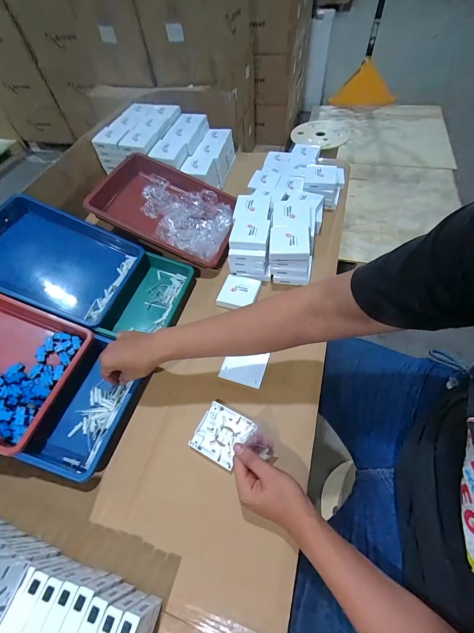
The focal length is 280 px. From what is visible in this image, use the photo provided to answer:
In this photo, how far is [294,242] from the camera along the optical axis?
0.61 metres

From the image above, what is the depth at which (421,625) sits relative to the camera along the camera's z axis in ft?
0.93

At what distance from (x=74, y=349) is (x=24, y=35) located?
226.4cm

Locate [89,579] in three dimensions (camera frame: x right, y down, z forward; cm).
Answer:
(-19.4, 34.6, 36.9)

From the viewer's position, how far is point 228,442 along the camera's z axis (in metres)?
0.49

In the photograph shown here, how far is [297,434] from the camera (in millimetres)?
492

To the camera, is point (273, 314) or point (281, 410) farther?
point (281, 410)

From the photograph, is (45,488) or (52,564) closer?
(52,564)

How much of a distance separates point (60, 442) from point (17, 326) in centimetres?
24.0

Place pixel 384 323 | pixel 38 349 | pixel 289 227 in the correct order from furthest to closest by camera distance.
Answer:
1. pixel 289 227
2. pixel 38 349
3. pixel 384 323

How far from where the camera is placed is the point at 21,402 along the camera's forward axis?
19.14 inches

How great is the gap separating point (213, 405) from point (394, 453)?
299 millimetres

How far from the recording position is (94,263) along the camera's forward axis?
671 mm

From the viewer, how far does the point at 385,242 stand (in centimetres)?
163.5

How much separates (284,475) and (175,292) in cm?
45.2

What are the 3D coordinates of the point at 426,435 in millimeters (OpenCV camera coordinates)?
(251, 157, 371)

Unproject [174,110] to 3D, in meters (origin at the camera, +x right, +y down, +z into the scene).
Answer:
(-0.190, -0.630, 0.855)

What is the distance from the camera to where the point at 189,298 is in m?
0.72

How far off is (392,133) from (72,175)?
8.223ft

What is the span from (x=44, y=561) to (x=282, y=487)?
341 mm

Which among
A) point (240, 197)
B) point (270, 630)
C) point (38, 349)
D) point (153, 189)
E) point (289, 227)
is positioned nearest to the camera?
point (270, 630)

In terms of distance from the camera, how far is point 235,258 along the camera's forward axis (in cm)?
65.1

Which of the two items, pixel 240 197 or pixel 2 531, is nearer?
pixel 2 531
